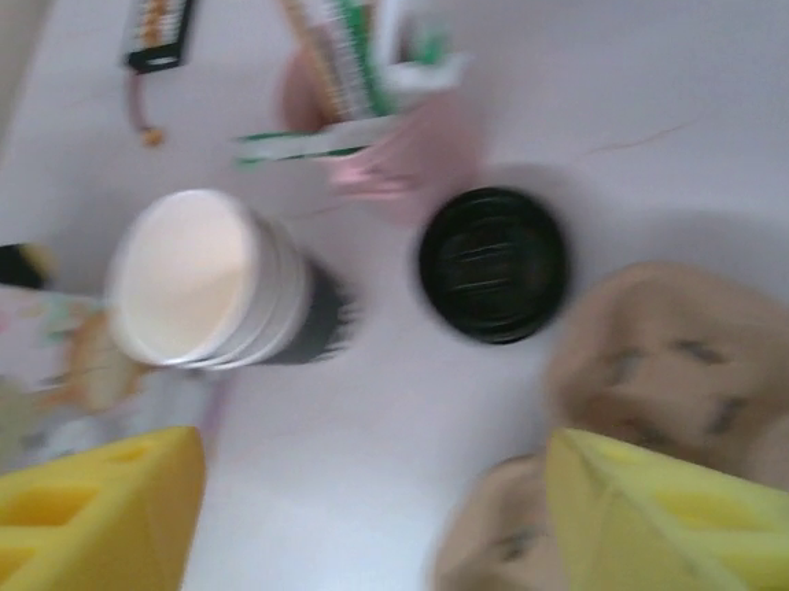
Which side of the loose black lid needs a block so the lidless white paper cup can't slide sideways into it, right or left, from the camera's view? -> Left
A point further along the ray from the lidless white paper cup past the loose black lid lies on which side of the loose black lid, right or left? -> Right
If this photo were rotated 180 degrees, which would then sit nearer the bottom edge, the loose black lid or the brown pulp cup carrier? -> The loose black lid
Would moving the gripper left in the camera's view bring it closer to the brown pulp cup carrier? -> No
If the image is read out row by row starting from the top, is the loose black lid reached after the brown pulp cup carrier? -> No
